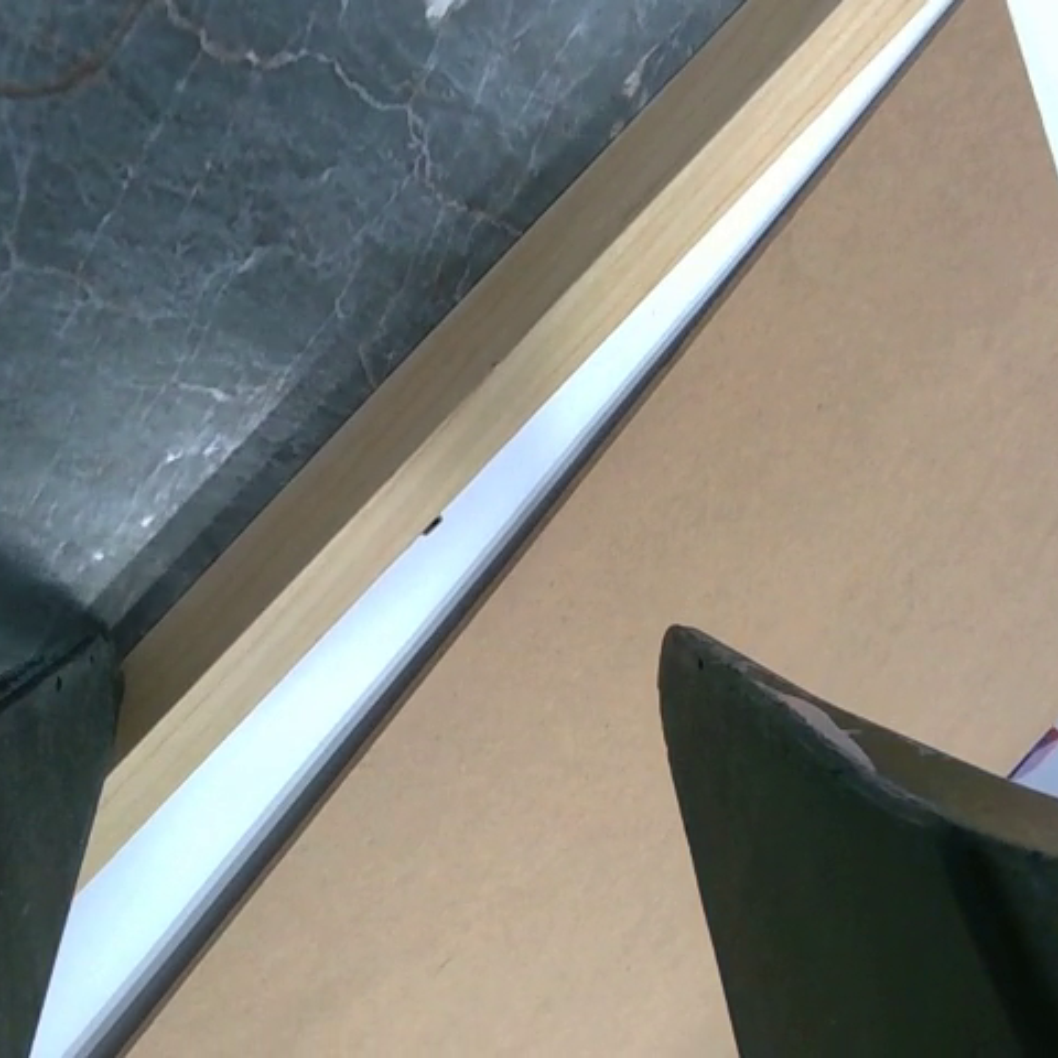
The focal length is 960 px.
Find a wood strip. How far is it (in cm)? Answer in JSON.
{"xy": [536, 318], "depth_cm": 15.0}
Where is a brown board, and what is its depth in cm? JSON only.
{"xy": [860, 497], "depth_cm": 24.6}
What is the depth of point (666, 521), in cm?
20.8
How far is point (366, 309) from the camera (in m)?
0.14
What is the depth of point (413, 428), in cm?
14.8
